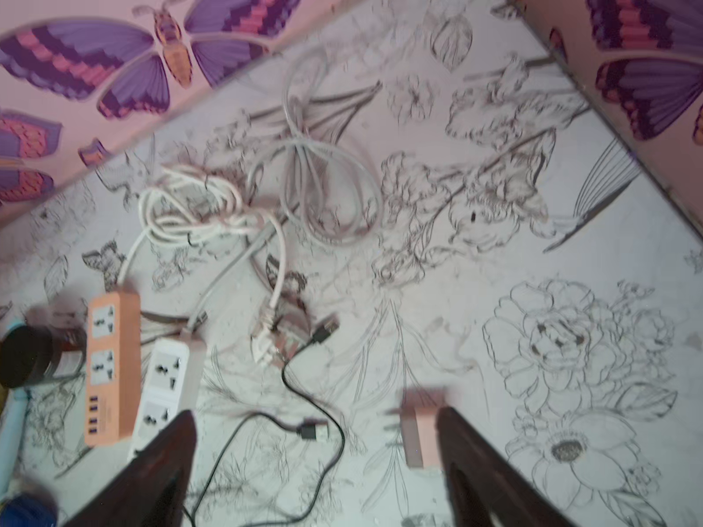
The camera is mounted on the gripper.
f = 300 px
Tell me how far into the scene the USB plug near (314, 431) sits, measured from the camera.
30 centimetres.
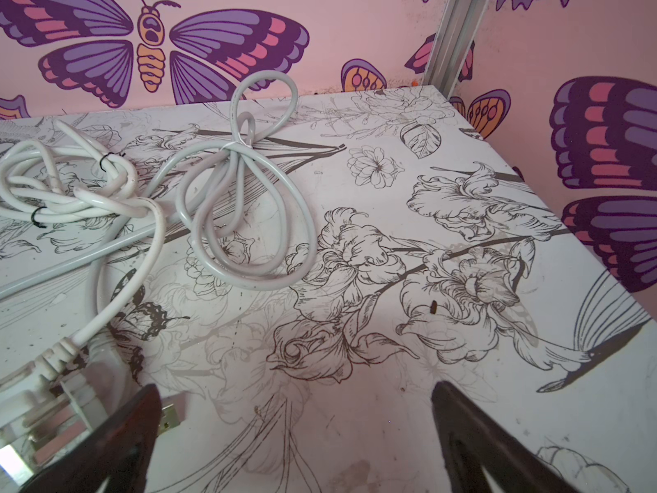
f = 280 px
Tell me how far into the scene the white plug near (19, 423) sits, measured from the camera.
11 centimetres.
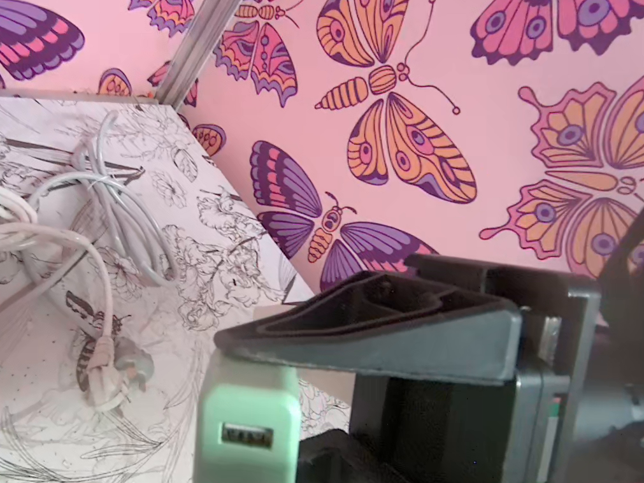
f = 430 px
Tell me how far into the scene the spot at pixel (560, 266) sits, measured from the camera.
59 centimetres.
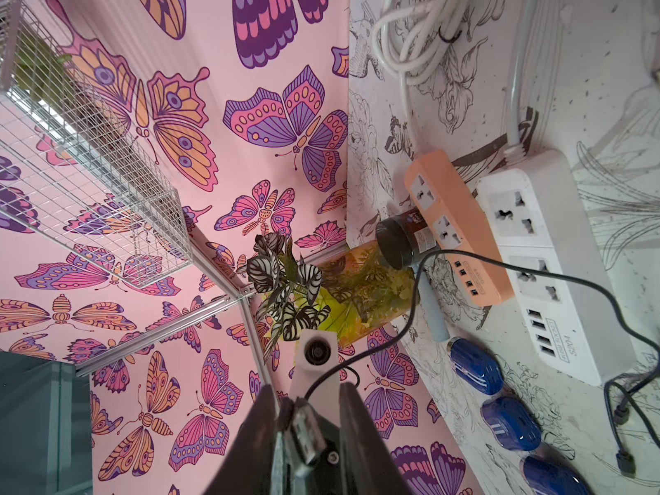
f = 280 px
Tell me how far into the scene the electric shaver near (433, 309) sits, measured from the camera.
45 centimetres.
